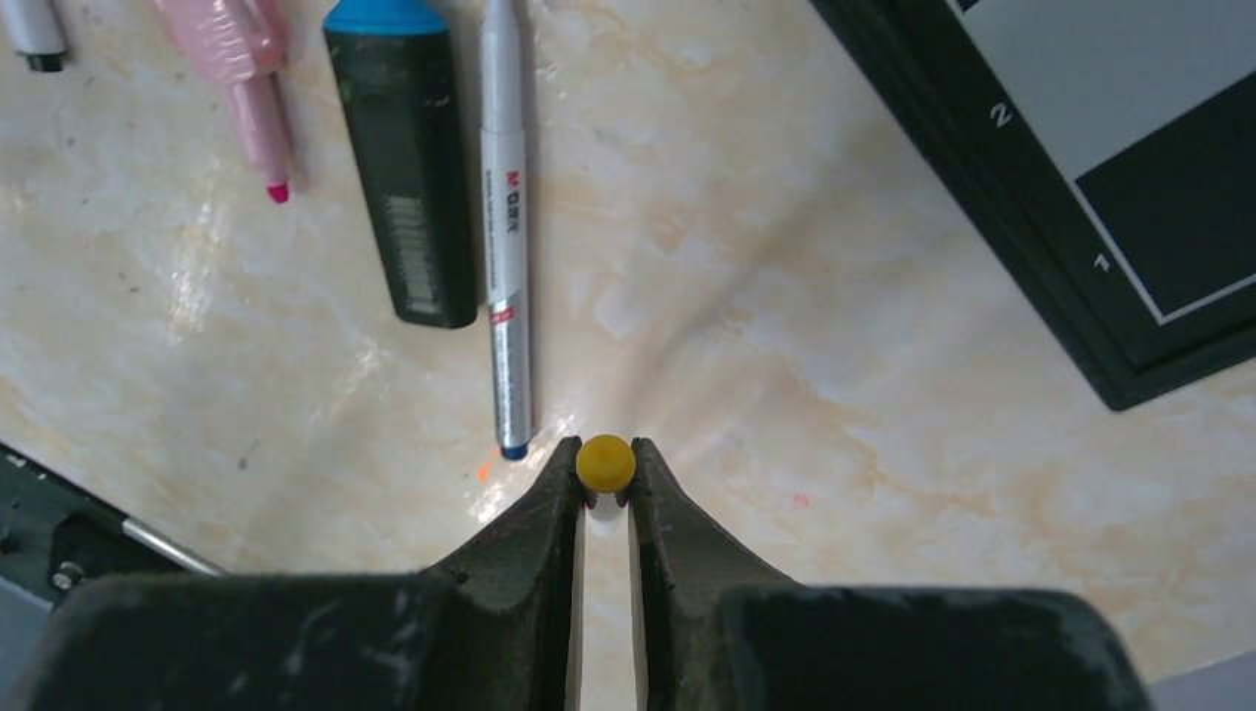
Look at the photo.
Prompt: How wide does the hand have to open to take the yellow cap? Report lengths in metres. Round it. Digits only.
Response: 0.01

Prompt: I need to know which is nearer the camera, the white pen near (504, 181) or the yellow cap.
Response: yellow cap

